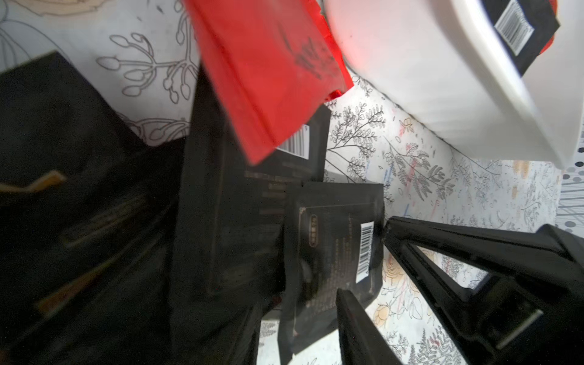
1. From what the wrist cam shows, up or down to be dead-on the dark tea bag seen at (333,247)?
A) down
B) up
B)
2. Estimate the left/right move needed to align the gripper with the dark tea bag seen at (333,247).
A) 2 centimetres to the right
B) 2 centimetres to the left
A)
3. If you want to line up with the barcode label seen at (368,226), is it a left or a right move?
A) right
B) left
A)
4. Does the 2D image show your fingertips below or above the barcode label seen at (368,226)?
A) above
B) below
B)
